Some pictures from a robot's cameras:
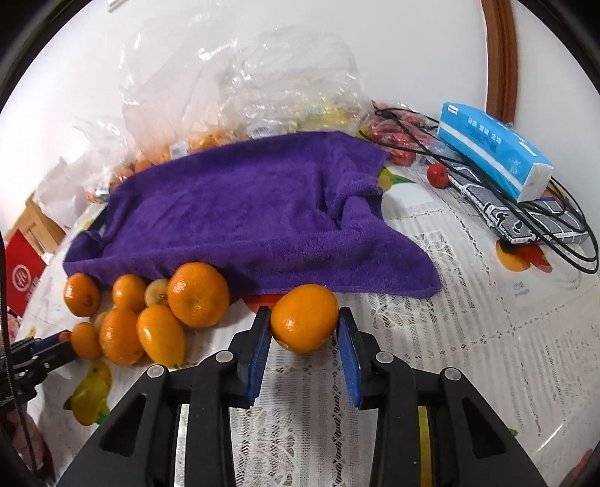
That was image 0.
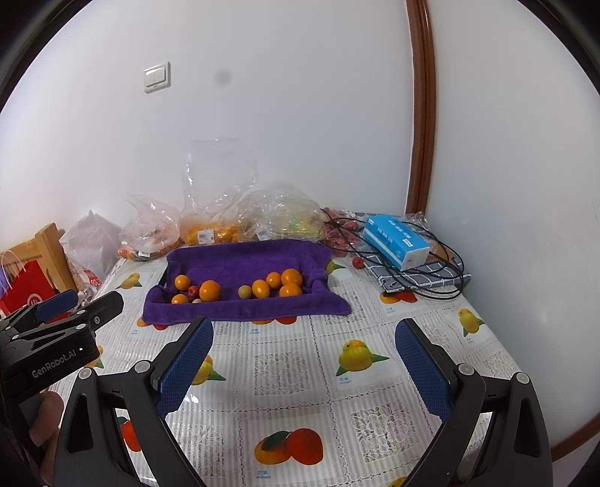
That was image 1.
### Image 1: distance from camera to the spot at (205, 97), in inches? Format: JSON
{"estimate_in": 19.4}

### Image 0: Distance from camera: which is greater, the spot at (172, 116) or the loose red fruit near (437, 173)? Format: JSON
{"estimate": "spot at (172, 116)"}

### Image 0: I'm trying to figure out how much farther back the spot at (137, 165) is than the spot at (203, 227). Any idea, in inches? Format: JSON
{"estimate_in": 5.8}

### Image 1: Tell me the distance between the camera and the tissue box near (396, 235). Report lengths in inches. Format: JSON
{"estimate_in": 19.3}

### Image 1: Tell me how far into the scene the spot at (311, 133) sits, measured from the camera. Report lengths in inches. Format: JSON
{"estimate_in": 23.5}

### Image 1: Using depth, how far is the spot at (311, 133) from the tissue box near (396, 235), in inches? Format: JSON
{"estimate_in": 14.7}

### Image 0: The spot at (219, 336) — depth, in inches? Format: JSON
{"estimate_in": 5.4}

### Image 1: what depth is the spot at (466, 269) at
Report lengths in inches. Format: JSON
{"estimate_in": 20.1}

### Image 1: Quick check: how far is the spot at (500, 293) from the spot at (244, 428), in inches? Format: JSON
{"estimate_in": 22.4}

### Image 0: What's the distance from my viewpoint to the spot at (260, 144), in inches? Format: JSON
{"estimate_in": 10.9}

